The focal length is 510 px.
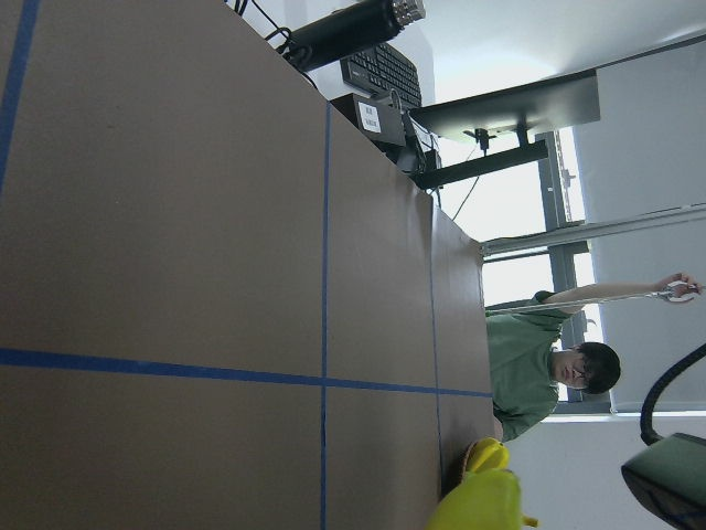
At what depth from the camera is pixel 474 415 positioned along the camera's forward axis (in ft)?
3.324

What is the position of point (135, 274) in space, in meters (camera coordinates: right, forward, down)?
(-0.167, 0.394, 0.005)

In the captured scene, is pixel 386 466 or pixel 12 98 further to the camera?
pixel 386 466

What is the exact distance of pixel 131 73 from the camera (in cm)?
41.7

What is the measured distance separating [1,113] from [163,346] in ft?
0.641

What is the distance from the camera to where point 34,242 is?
13.07 inches

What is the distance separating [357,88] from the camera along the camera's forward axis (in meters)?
1.000

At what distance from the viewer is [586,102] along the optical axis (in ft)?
2.888

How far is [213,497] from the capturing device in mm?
428

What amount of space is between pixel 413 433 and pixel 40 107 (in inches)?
24.85

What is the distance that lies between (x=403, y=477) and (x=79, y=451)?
1.613ft

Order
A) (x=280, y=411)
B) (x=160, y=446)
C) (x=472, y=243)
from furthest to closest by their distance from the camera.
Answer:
(x=472, y=243) → (x=280, y=411) → (x=160, y=446)

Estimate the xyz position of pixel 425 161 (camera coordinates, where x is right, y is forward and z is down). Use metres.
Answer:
(0.136, 0.963, -0.198)

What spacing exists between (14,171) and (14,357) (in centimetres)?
11.8

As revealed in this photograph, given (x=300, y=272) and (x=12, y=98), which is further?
(x=300, y=272)

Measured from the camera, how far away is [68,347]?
34.1cm

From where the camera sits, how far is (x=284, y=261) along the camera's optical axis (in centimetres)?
55.6

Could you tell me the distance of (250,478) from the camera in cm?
46.9

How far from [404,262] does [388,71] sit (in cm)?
51.1

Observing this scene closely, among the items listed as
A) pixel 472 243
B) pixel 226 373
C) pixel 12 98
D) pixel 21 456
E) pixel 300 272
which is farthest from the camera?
pixel 472 243

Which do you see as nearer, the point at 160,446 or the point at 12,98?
the point at 12,98

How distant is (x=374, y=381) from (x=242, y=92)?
397mm

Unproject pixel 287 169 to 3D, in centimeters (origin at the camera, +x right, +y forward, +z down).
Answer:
(-7.5, 58.6, -11.2)
